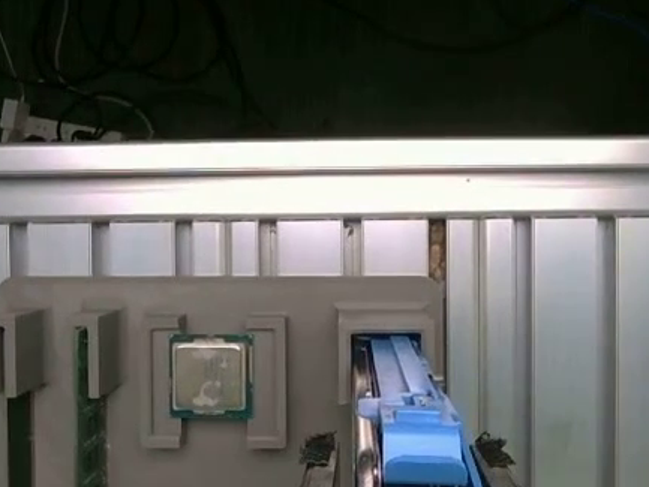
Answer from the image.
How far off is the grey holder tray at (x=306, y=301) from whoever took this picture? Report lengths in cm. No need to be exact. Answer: ~27 cm
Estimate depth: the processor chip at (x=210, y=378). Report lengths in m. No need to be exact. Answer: ~0.26 m
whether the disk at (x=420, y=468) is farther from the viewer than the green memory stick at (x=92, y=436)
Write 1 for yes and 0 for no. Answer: 0
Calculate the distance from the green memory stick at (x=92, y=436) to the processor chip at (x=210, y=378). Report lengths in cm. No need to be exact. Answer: ~6 cm
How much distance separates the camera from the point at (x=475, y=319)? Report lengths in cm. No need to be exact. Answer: ~27 cm
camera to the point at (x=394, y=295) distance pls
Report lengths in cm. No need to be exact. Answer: ~27 cm
